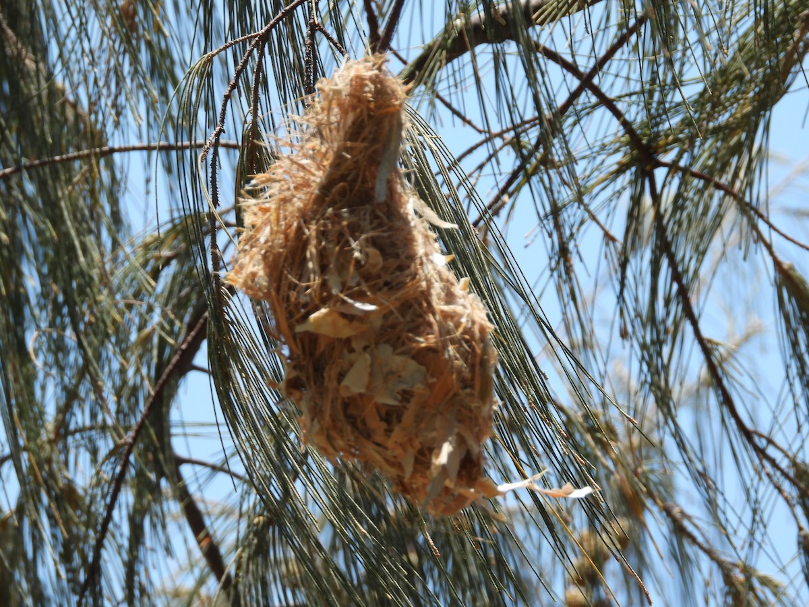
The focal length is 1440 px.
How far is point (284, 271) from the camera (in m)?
0.53
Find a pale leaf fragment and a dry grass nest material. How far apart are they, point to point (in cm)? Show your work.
Pale leaf fragment: pixel (330, 324), depth ≈ 50.8 cm
Dry grass nest material: pixel (371, 299), depth ≈ 51.4 cm
Offset across the image ≈ 1.7 cm
Depth offset = 51.4 - 50.8 = 0.6 cm
Straight-line distance = sqrt(offset across the image^2 + depth offset^2) = sqrt(1.7^2 + 0.6^2) = 1.8 cm
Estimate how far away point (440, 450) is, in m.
0.50
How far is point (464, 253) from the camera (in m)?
0.61
